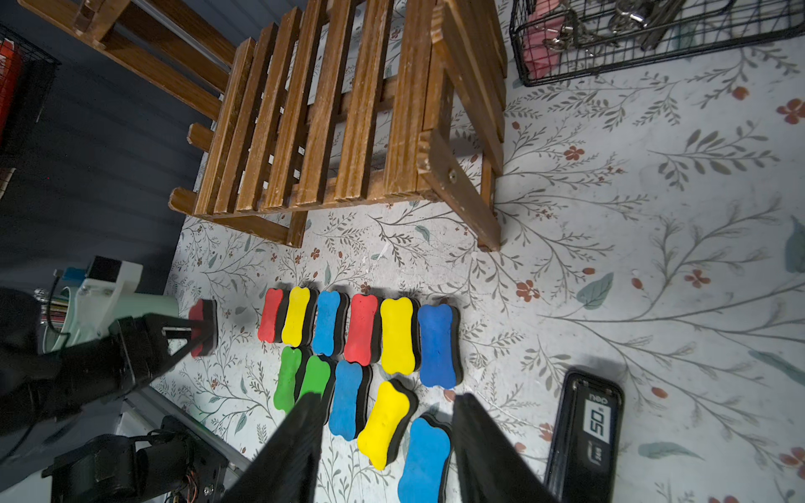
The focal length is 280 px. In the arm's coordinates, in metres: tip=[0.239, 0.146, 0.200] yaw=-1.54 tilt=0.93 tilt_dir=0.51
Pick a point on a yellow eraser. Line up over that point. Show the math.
Yellow eraser: at (401, 344)
Where the gripper would land: (504, 372)
Offset right in the picture ≈ -0.095 m
Offset up in the picture ≈ 0.022 m
Picture right, in the arm's axes = (cos(yaw), sin(yaw)) = (cos(-1.54), sin(-1.54)) = (0.031, -1.000)
Picture up, in the arm's axes = (-sin(yaw), cos(yaw)) = (1.000, 0.031)
Move = offset right * picture right + offset up * picture up = -0.095 * (0.031, -1.000) + 0.022 * (1.000, 0.031) = (0.019, 0.096) m
Target = tip + move = (0.239, 0.146) + (0.019, 0.096) = (0.258, 0.242) m
Length of the move = sqrt(0.019^2 + 0.096^2) = 0.098 m
Lined up to begin with (within 0.02 m)? 0.098 >= 0.02, so no
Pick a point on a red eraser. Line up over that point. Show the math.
Red eraser: at (362, 350)
Where the gripper would land: (504, 372)
Offset right in the picture ≈ -0.146 m
Offset up in the picture ≈ 0.016 m
Picture right, in the arm's axes = (cos(yaw), sin(yaw)) = (cos(-1.54), sin(-1.54)) = (0.031, -1.000)
Picture up, in the arm's axes = (-sin(yaw), cos(yaw)) = (1.000, 0.031)
Move = offset right * picture right + offset up * picture up = -0.146 * (0.031, -1.000) + 0.016 * (1.000, 0.031) = (0.011, 0.146) m
Target = tip + move = (0.239, 0.146) + (0.011, 0.146) = (0.250, 0.292) m
Length of the move = sqrt(0.011^2 + 0.146^2) = 0.146 m
Lined up to begin with (within 0.02 m)? 0.146 >= 0.02, so no
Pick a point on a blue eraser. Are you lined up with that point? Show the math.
Blue eraser: at (420, 486)
Where the gripper would land: (504, 372)
Offset right in the picture ≈ -0.078 m
Offset up in the picture ≈ -0.089 m
Picture right, in the arm's axes = (cos(yaw), sin(yaw)) = (cos(-1.54), sin(-1.54)) = (0.031, -1.000)
Picture up, in the arm's axes = (-sin(yaw), cos(yaw)) = (1.000, 0.031)
Move = offset right * picture right + offset up * picture up = -0.078 * (0.031, -1.000) + (-0.089) * (1.000, 0.031) = (-0.091, 0.075) m
Target = tip + move = (0.239, 0.146) + (-0.091, 0.075) = (0.148, 0.221) m
Length of the move = sqrt((-0.091)^2 + 0.075^2) = 0.118 m
Lined up (within 0.02 m)? 0.118 >= 0.02, so no
